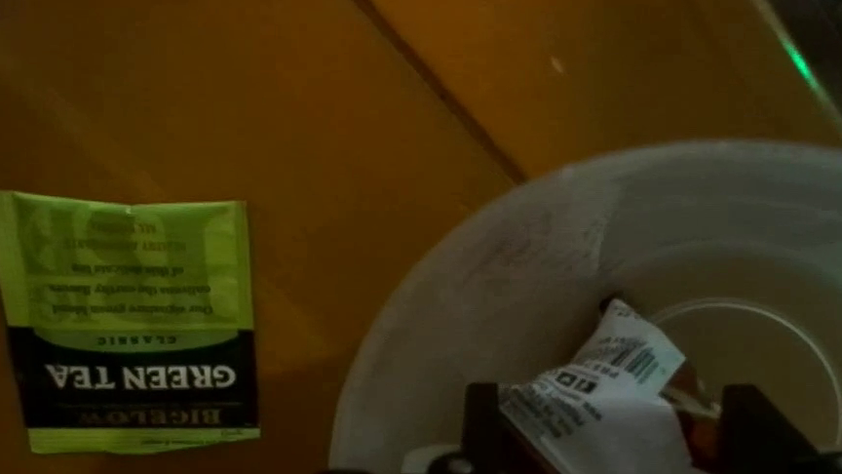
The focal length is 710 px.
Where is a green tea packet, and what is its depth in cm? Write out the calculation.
Pixel: (122, 319)
Edge pixels: (116, 204), (130, 455)
Span in the image = sqrt((130 - 116)**2 + (455 - 204)**2) = 251 px
True span ~ 7.5 cm
Distance = focal length * true span / span in the image = 710 * 7.5 / 251 = 21.2 cm
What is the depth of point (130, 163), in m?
0.193
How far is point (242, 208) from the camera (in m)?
0.199
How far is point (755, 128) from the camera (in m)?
0.212
